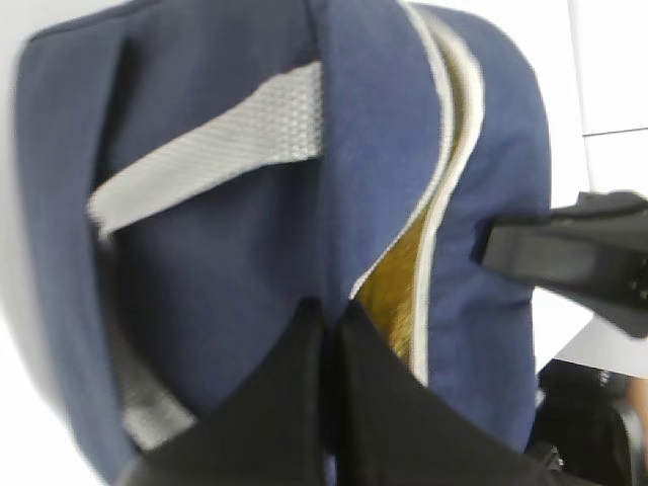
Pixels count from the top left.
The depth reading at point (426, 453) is 60 mm.
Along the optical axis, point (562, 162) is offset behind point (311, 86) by 583 mm.
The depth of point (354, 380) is 82 mm.
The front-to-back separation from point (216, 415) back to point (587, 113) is 671 mm.
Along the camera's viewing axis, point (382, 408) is 73 mm out.
